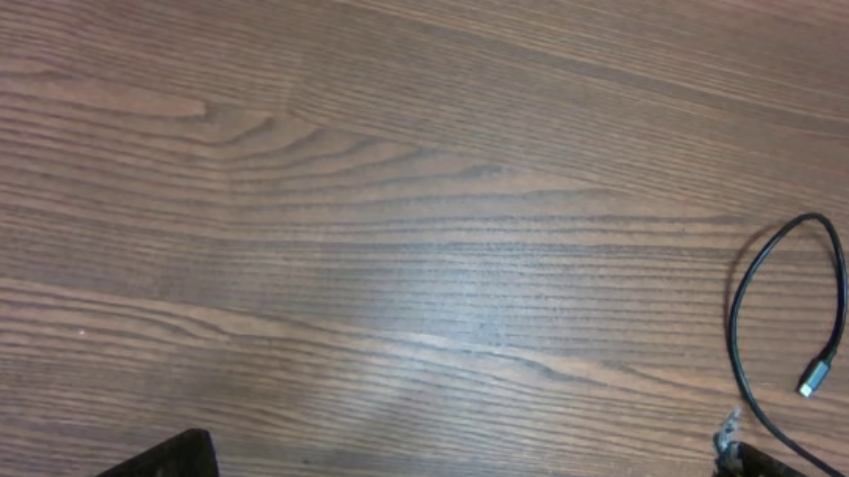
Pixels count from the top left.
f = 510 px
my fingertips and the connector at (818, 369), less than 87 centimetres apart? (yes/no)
yes
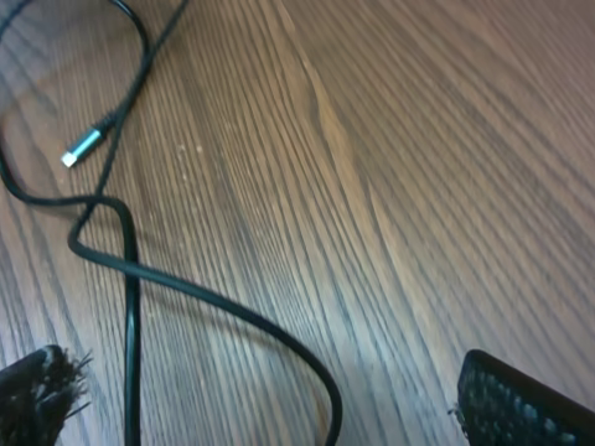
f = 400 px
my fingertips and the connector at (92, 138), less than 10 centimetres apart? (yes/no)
no
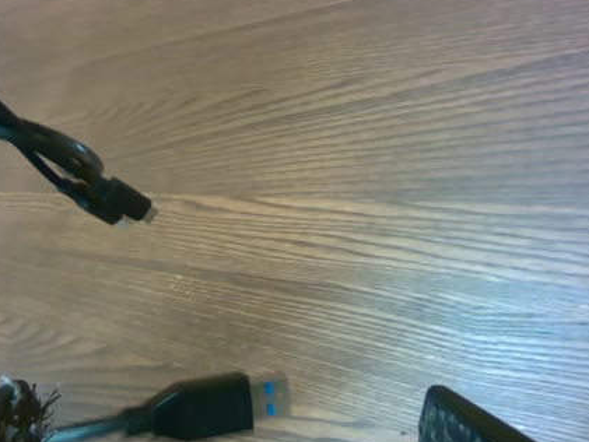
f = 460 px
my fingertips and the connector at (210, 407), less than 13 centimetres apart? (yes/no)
no
